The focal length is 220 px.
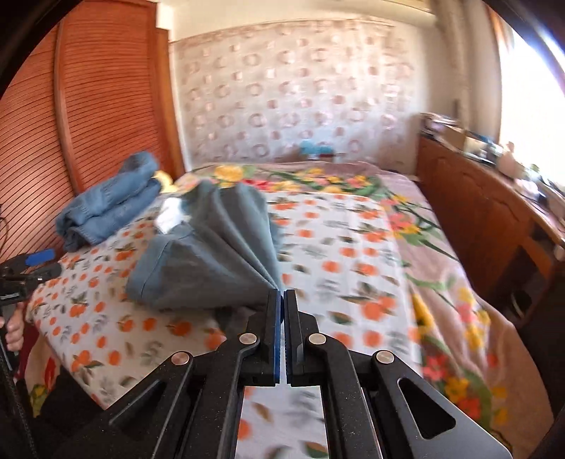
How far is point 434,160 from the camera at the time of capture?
1396mm

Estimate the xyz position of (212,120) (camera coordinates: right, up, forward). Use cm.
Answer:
(-71.3, 122.3, 191.5)

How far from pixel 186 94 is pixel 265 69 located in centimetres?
86.9

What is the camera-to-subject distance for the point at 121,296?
0.289 m

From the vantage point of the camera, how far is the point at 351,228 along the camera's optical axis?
0.416 meters

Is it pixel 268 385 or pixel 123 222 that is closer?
pixel 268 385

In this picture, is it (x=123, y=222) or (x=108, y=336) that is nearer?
(x=108, y=336)

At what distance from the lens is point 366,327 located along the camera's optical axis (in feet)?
0.816

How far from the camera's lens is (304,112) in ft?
5.783

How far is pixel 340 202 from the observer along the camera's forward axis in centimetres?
49.7

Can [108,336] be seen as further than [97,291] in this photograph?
No

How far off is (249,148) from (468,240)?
2.040 meters

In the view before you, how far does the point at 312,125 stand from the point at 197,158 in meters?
1.282

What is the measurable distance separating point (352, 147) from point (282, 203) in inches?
67.33

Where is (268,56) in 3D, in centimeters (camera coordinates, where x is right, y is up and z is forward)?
(-12.0, 165.4, 145.1)

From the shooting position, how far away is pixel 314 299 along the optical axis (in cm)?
29.1

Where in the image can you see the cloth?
[212,261]

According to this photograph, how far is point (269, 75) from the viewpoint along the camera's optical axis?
1.575m
